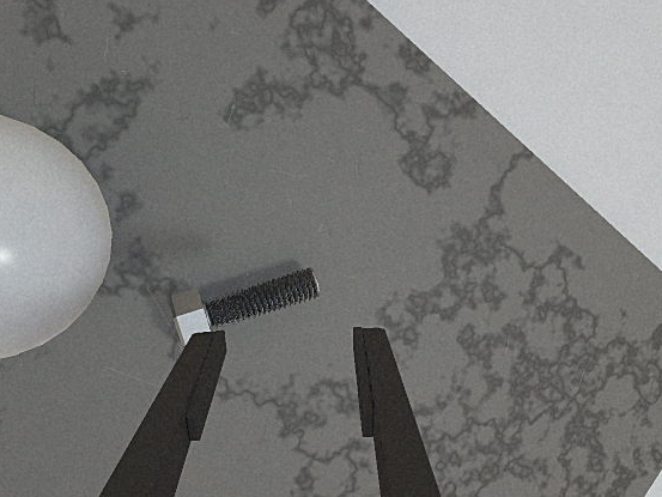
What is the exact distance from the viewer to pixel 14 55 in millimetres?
169

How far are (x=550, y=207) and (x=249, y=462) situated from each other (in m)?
0.164

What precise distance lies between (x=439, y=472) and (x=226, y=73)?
0.186 m

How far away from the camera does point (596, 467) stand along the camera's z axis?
25.9 cm

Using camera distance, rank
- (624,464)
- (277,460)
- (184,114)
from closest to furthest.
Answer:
1. (184,114)
2. (277,460)
3. (624,464)

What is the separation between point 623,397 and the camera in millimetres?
258

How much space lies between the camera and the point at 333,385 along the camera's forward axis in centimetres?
21.4

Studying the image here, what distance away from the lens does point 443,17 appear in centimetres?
21.0

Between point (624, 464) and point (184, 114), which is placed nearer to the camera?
point (184, 114)

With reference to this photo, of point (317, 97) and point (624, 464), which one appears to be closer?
point (317, 97)

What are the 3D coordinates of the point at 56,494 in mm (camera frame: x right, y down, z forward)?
(-99, 88, 189)

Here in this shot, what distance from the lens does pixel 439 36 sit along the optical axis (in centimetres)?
21.1

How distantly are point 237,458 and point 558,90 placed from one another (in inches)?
7.86

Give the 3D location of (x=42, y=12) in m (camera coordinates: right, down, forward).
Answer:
(-0.092, -0.075, 0.170)

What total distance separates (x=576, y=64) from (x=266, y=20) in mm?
132

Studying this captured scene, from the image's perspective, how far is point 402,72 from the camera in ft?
0.678

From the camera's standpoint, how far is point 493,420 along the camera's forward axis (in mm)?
239
